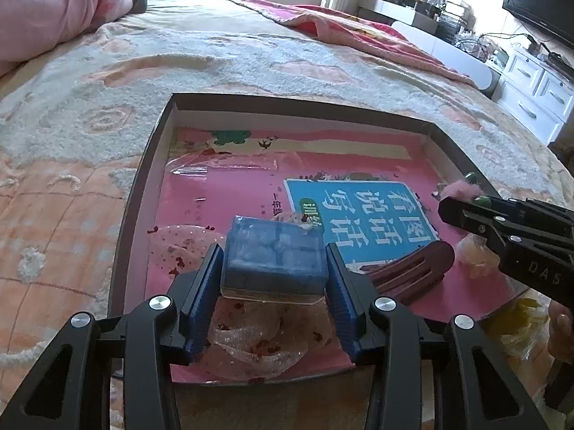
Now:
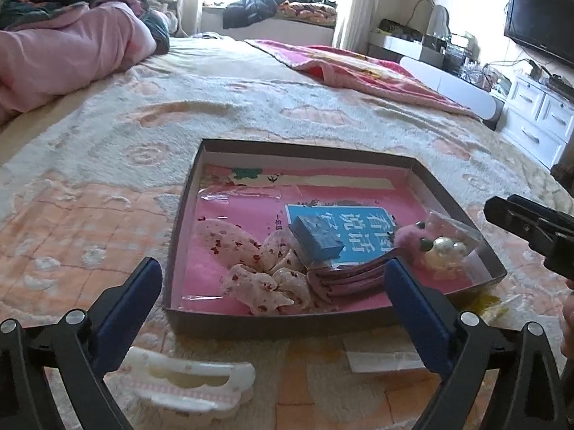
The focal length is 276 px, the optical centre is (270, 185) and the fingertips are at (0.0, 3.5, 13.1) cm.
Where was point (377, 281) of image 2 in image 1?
[416, 286]
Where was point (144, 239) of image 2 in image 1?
[92, 236]
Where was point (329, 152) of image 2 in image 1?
[333, 111]
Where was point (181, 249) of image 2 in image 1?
[137, 255]
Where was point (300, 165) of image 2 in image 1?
[298, 127]
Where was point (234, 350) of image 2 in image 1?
[223, 408]
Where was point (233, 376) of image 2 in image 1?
out of view
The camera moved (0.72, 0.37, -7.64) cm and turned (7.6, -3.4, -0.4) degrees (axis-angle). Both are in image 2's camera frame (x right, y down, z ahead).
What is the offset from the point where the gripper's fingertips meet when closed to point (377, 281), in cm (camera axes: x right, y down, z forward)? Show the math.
Same point in image 1: (416, 286)
Lens distortion: too large to triangulate
Depth by eye ≈ 20.6 cm
Right of the camera ≈ 8.8 cm
Down from the camera ≈ 7.9 cm
From the fingertips = (right, down, depth) − fingertips = (8.8, 7.9, 20.6) − (0.0, 3.5, 13.1) = (8.8, 4.4, 7.5) cm
Between the fingers? no
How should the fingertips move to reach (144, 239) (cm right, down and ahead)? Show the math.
Same point in image 1: (92, 236)
Lens distortion: too large to triangulate
Depth by eye ≈ 22.8 cm
Right of the camera ≈ -11.5 cm
Down from the camera ≈ 4.9 cm
From the fingertips = (right, down, depth) − fingertips = (-11.5, 4.9, 22.8) − (0.0, 3.5, 13.1) = (-11.5, 1.4, 9.7) cm
Between the fingers? no
